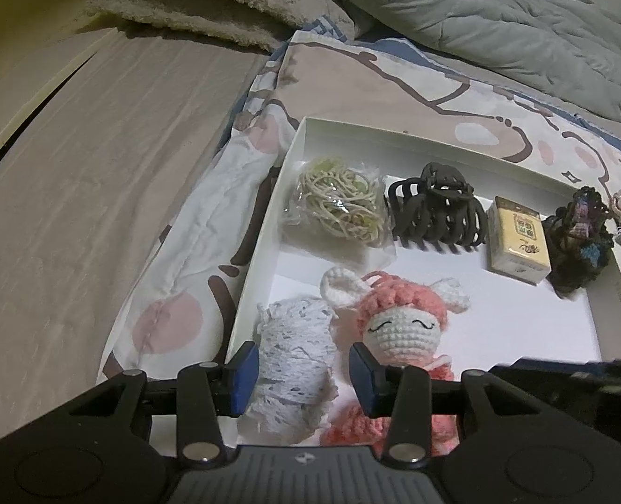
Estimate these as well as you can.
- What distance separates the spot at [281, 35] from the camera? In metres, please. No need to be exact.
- 0.49 m
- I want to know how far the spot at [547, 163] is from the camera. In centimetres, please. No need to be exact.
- 38 cm
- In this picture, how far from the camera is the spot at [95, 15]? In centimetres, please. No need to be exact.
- 54 cm
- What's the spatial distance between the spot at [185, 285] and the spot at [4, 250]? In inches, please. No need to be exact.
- 9 in
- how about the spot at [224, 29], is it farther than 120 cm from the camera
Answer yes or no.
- no
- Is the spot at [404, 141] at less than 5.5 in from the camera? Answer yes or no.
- no
